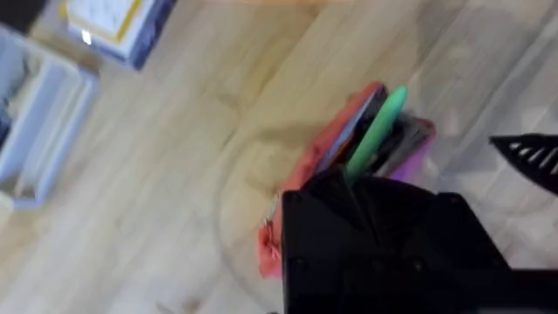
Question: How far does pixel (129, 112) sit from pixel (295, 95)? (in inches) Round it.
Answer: 9 in

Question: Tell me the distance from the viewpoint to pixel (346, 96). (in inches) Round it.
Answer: 15 in

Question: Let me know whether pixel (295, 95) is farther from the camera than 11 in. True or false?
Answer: True

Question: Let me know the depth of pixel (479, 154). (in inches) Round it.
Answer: 14 in

